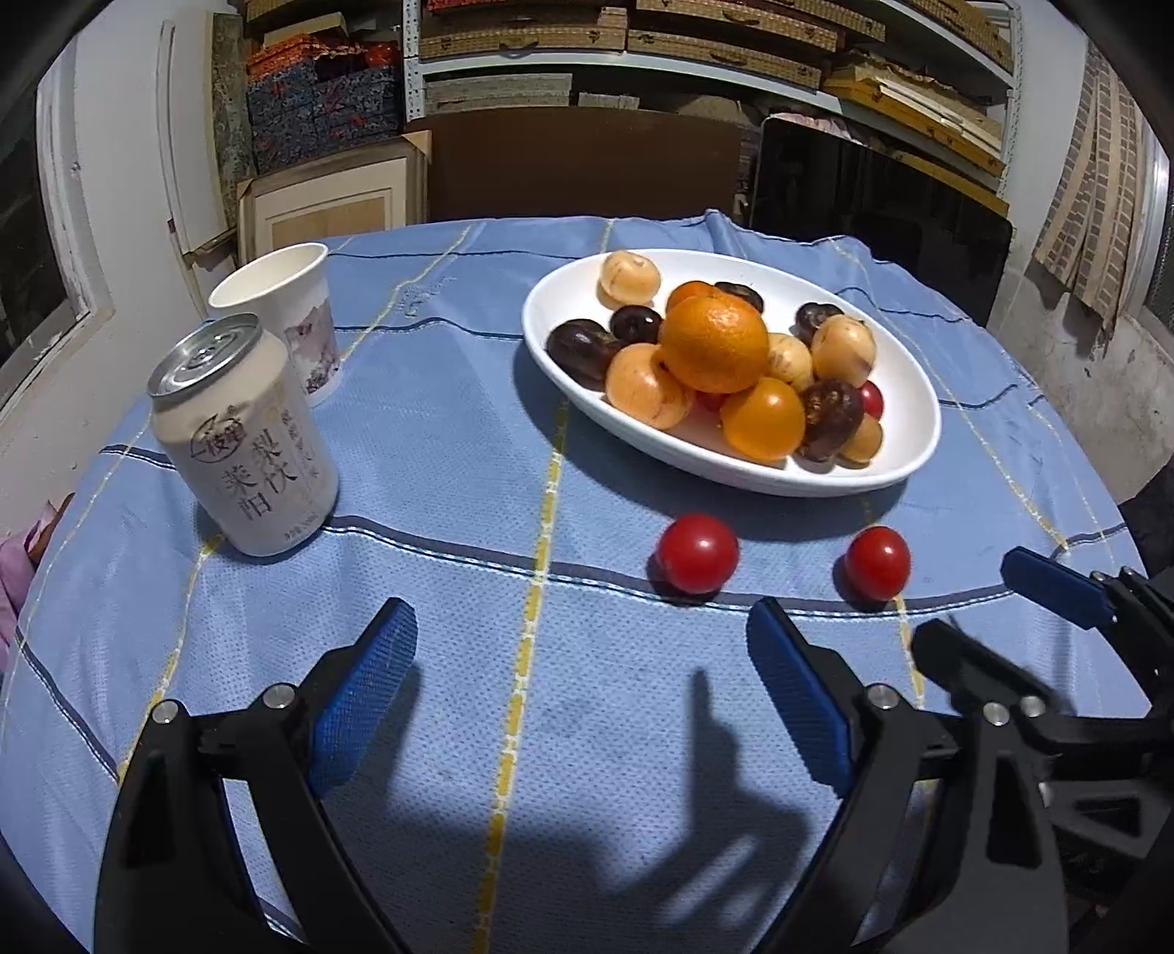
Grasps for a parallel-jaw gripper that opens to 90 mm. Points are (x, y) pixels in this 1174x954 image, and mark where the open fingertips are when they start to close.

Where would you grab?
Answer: [[629, 541], [753, 597]]

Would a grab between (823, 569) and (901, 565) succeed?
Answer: Yes

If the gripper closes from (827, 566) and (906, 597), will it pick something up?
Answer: Yes

